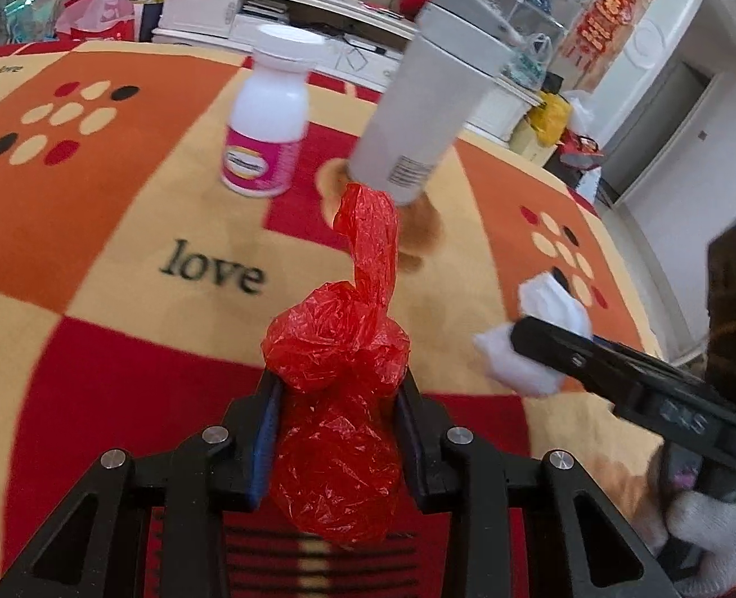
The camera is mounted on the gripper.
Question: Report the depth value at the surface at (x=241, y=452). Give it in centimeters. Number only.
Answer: 7.3

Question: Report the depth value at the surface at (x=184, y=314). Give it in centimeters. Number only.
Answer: 15.0

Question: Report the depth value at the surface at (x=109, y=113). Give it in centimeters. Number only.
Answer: 19.8

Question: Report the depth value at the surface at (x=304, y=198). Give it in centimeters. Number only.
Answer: 22.6

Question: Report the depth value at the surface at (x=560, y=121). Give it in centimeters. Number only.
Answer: 139.5

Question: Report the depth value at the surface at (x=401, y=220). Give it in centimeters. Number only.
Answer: 25.5

